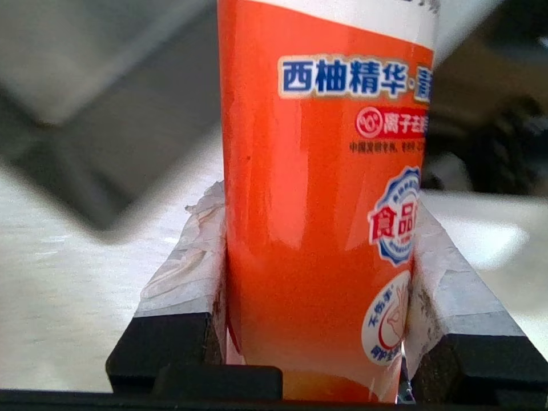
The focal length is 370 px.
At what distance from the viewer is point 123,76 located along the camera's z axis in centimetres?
41.2

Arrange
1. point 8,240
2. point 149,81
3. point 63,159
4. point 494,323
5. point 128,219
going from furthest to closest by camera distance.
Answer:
1. point 149,81
2. point 63,159
3. point 128,219
4. point 8,240
5. point 494,323

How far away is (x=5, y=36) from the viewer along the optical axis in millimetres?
341

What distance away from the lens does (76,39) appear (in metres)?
0.375

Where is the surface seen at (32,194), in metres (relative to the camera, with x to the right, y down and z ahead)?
(-0.137, -0.006, 0.208)

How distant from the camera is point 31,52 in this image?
35.7 centimetres

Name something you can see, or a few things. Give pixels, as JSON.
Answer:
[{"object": "orange dish-soap bottle", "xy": [320, 200]}]

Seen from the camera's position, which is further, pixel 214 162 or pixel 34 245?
pixel 214 162

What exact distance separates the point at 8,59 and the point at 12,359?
27.3 centimetres

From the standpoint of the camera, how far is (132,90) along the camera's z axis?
0.414 meters

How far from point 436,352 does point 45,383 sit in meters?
0.281

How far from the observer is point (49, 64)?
369 millimetres

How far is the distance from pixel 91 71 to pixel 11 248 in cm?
25.1

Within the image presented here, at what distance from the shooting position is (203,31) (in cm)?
43.8

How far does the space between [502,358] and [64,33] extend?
1.436 ft

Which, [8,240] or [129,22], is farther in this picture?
[129,22]

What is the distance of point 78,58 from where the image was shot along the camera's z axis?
38.2 cm

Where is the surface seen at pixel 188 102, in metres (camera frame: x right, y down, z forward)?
(-0.101, -0.122, 0.440)
